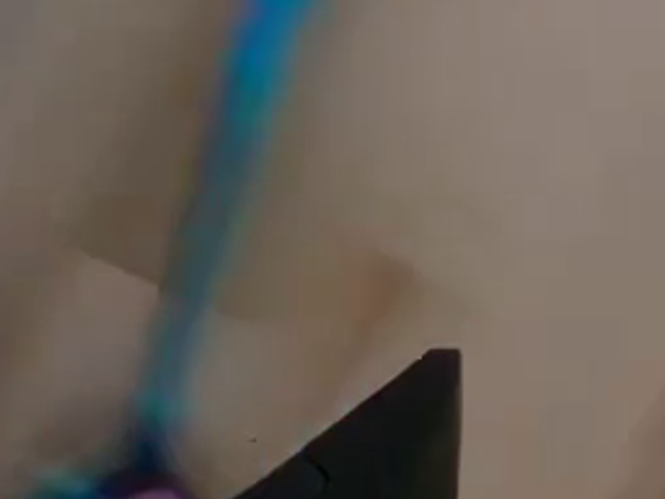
[INFO] distance from the spot at (593, 104) to the spot at (223, 272) (cm): 9
[INFO] real distance the spot at (21, 376) to the rainbow spoon at (234, 197) (cm): 5
[INFO] the rainbow spoon at (234, 197) camera range (cm): 18
[INFO] the spot at (593, 104) distance to camera (cm): 18
